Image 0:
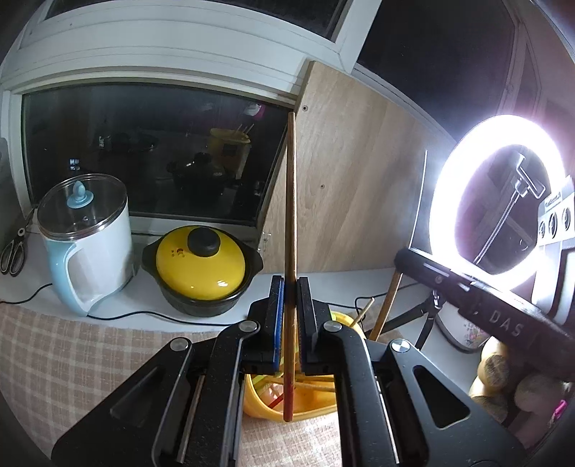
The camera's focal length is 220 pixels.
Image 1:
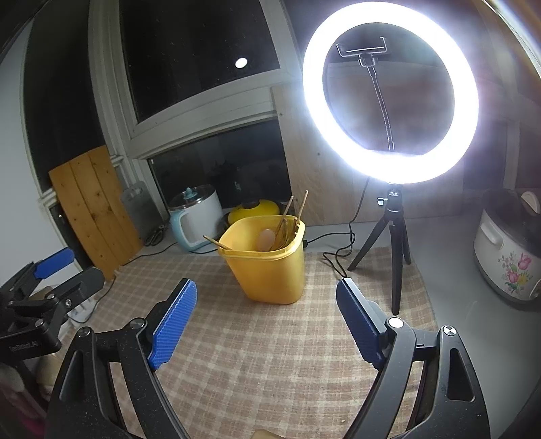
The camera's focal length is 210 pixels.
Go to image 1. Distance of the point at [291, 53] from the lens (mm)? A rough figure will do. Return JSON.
{"estimate_mm": 421}
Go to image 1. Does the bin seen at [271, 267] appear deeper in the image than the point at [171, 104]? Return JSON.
{"estimate": false}
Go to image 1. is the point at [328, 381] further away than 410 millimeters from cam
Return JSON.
{"estimate": false}
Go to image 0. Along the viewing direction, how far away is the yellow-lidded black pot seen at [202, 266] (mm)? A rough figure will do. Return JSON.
{"estimate_mm": 291}
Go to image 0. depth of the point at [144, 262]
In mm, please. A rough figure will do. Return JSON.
{"estimate_mm": 279}
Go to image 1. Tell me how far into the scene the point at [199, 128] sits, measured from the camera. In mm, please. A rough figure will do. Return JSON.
{"estimate_mm": 587}
